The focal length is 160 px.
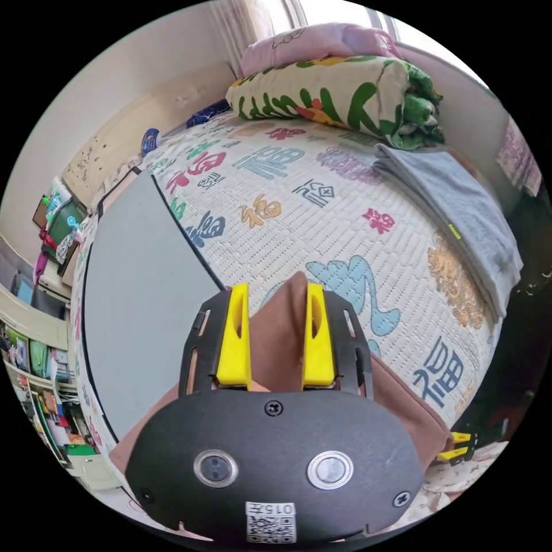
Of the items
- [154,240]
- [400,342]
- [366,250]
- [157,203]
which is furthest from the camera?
[157,203]

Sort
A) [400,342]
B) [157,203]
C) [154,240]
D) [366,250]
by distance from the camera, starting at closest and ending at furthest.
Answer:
[400,342]
[366,250]
[154,240]
[157,203]

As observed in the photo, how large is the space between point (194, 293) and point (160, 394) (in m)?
0.16

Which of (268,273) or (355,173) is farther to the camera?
(355,173)

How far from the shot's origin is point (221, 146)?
0.45 meters

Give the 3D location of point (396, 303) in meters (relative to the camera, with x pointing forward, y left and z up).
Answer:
(0.168, -0.147, -0.027)

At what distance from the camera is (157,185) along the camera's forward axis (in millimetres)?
412

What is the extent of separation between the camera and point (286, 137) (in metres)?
0.39

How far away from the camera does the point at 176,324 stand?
19.0cm

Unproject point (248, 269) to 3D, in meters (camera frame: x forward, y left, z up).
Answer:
(0.218, 0.042, 0.017)

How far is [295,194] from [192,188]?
10.63 inches

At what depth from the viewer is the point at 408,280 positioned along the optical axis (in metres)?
0.18

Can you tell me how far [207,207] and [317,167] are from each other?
25.0 cm

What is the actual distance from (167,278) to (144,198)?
0.43 m

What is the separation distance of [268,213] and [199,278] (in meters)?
0.15

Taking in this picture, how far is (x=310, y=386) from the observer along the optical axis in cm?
6.0

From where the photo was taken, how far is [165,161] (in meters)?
0.56

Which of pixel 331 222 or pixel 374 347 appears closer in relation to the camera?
pixel 374 347

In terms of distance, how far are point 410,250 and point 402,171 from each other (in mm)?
164

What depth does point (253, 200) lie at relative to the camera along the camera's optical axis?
27.8cm

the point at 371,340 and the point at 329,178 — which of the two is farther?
the point at 329,178

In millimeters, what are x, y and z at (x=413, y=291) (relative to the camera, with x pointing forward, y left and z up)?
(169, -178, -12)

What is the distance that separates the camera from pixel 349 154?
307 mm
